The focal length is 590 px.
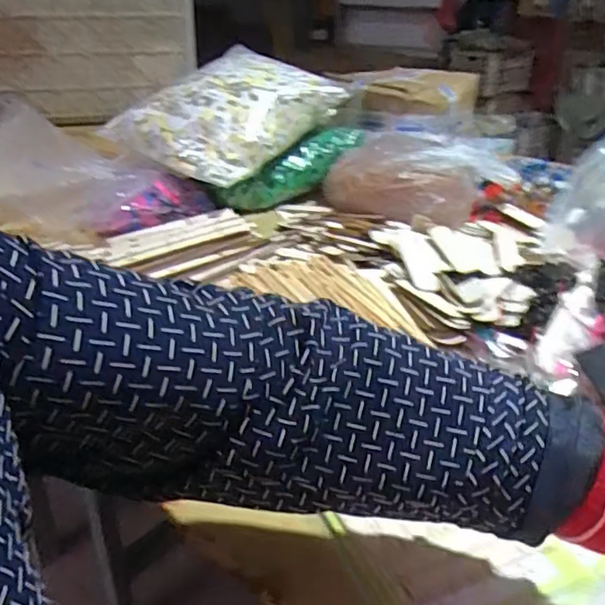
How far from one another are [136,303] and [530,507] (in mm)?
222

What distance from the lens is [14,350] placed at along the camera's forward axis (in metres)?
0.237

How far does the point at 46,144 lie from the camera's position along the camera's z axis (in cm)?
86.7

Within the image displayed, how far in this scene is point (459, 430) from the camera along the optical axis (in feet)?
1.005

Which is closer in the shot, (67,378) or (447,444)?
(67,378)

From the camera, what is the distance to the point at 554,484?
0.298 m

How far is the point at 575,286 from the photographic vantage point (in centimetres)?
64.0

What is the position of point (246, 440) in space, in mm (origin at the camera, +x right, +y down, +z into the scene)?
(-28, 69, 293)

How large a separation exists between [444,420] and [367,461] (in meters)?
0.046

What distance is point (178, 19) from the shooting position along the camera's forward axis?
154.3 cm

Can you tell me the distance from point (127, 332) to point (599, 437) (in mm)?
242

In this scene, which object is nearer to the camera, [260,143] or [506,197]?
[260,143]

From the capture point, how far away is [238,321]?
0.297 meters

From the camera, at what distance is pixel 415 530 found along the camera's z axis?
1.387ft

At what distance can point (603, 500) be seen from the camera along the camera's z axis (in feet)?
0.970

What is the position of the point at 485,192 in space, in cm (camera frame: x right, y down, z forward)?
(32.7, -19.7, 105.5)

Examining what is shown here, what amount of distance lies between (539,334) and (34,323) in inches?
18.90

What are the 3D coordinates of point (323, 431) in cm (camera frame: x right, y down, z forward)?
(1.1, 6.7, 30.6)

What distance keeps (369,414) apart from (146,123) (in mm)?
768

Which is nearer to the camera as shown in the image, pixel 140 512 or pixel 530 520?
pixel 530 520

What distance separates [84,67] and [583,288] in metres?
1.463

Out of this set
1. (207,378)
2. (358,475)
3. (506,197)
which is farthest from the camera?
(506,197)

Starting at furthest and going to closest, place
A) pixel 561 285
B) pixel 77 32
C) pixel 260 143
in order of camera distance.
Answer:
pixel 77 32 → pixel 260 143 → pixel 561 285
